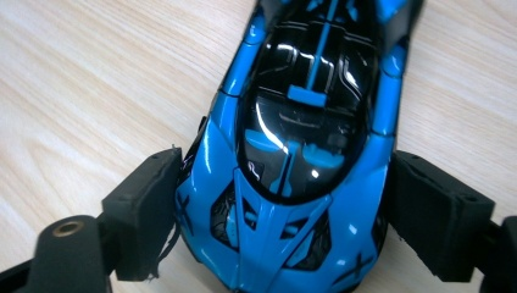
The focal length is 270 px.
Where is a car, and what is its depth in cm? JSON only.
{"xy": [284, 171], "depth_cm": 7.7}
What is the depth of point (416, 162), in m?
0.08
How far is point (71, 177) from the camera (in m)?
0.12
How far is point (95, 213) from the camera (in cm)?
11.2
